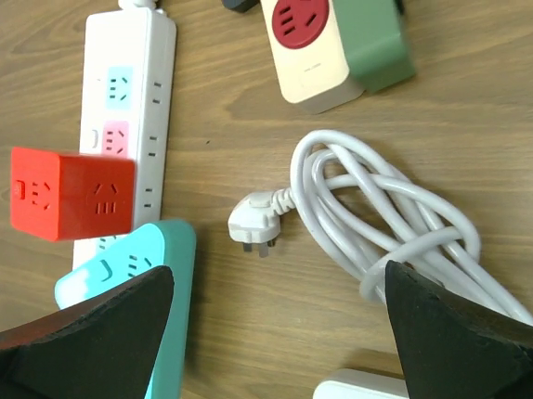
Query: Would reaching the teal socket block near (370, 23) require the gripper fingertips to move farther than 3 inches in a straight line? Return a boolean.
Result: true
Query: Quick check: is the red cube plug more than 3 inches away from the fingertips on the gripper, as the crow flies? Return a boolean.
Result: true
